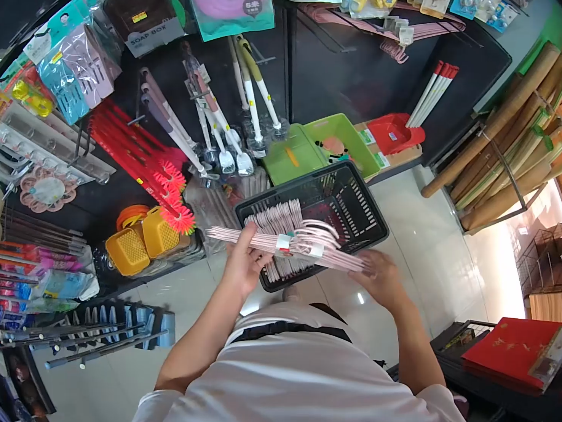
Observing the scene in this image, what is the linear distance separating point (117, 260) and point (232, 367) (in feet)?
3.642

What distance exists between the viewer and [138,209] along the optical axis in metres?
1.211

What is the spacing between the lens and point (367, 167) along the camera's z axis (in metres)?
1.295

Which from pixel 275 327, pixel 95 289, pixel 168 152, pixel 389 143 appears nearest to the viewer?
pixel 275 327

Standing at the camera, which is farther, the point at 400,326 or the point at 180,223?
the point at 180,223

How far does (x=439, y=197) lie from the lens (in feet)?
5.241

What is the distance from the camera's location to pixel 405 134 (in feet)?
4.624

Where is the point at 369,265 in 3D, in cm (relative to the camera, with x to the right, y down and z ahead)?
(19.2, 11.6, 47.3)

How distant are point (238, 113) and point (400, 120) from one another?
112.8 cm

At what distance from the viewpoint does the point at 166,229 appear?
1.147 metres

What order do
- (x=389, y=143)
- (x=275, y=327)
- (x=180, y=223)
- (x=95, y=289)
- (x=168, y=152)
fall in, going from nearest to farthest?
(x=275, y=327), (x=180, y=223), (x=168, y=152), (x=95, y=289), (x=389, y=143)

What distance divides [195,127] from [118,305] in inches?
50.01

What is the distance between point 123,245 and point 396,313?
131.7cm

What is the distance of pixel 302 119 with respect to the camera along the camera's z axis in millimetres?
1216

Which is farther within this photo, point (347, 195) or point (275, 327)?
point (347, 195)

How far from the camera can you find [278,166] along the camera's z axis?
44.84 inches

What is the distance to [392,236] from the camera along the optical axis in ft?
5.236

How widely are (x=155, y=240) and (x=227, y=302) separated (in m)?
0.906

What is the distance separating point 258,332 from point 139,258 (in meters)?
1.076

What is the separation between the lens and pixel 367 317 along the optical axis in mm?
1201

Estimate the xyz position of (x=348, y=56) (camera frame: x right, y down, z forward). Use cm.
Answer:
(30.5, -69.6, 86.4)

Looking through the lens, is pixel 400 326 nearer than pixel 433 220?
Yes

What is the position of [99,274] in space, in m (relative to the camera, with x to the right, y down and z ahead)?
(-1.140, 0.380, 1.111)
